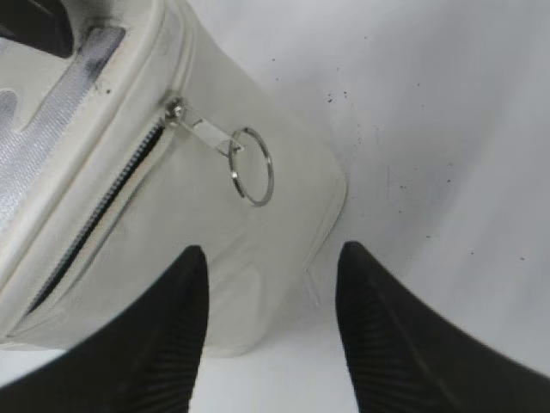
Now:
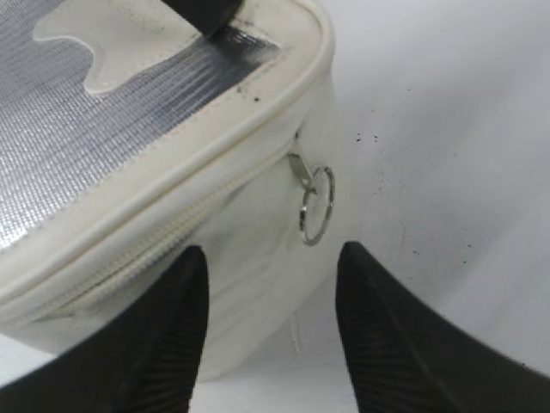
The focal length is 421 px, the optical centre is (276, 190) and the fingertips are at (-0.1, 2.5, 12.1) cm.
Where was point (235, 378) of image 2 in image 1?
[268, 344]
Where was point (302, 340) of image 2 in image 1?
[317, 295]
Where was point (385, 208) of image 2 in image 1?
[367, 156]
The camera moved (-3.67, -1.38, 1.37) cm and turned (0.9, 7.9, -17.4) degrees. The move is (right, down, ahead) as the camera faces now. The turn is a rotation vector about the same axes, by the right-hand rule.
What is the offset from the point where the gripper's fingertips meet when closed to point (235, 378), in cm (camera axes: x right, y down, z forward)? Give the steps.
Match in image 1: (268, 344)
Lens distortion: small
Without the rotation = (268, 344) rotated by (-0.9, -7.9, 17.4) degrees = (162, 336)
Shift in x = 162 − 235 = -73 px
Pixels from centre = 162 − 276 = -114 px
Depth = (focal length × move right − pixels from centre × move ahead) ÷ shift = (421 × (-3.67) − (-114) × 1.37) ÷ (-73) = (-1545.07 − (-156.18)) ÷ (-73) = -1388.89 ÷ (-73) = 19.0 cm
Right of the camera = (x − centre x) × depth ÷ focal length = (235 − 276) × 19.0 ÷ 421 = -1.9 cm
Down from the camera = (y − centre y) × depth ÷ focal length = (378 − 190) × 19.0 ÷ 421 = 8.5 cm
From the fingertips = (right, down, depth) − fingertips = (-1.9, 8.5, 19.0) − (-0.1, 2.5, 12.1) = (-1.8, 6.0, 6.9) cm
Is that point where the fingertips would close? no
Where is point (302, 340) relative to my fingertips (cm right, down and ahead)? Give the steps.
Match in image 1: (317, 295)
Lens distortion: small
Without the rotation = (317, 295) rotated by (-0.9, -7.9, 17.4) degrees = (225, 301)
Shift in x = 225 − 302 = -77 px
Pixels from centre = 225 − 276 = -51 px
Depth = (focal length × move right − pixels from centre × move ahead) ÷ shift = (421 × (-3.67) − (-51) × 1.37) ÷ (-77) = (-1545.07 − (-69.87)) ÷ (-77) = -1475.2 ÷ (-77) = 19.2 cm
Right of the camera = (x − centre x) × depth ÷ focal length = (302 − 276) × 19.2 ÷ 421 = 1.2 cm
Down from the camera = (y − centre y) × depth ÷ focal length = (340 − 190) × 19.2 ÷ 421 = 6.8 cm
From the fingertips = (right, down, depth) − fingertips = (1.2, 6.8, 19.2) − (-0.1, 2.5, 12.1) = (1.3, 4.3, 7.1) cm
Is that point where the fingertips would close? no
